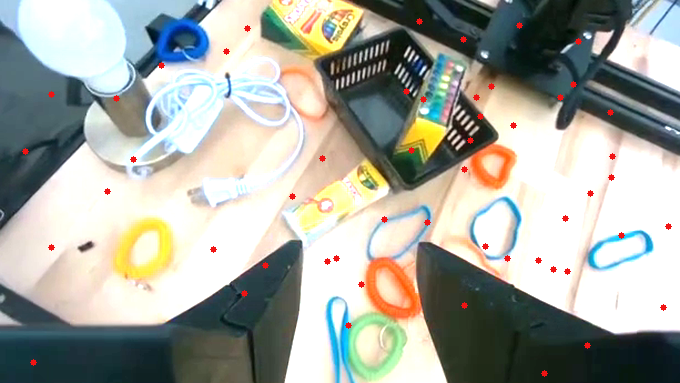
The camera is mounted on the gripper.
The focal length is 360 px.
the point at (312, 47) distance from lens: 39.3 centimeters
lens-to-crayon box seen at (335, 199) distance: 32.1 centimeters
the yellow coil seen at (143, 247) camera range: 30.5 centimeters
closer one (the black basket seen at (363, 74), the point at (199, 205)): the point at (199, 205)
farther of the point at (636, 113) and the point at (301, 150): the point at (636, 113)
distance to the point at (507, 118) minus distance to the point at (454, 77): 11.5 centimeters
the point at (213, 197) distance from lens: 31.3 centimeters
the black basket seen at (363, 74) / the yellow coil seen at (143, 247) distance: 27.6 centimeters
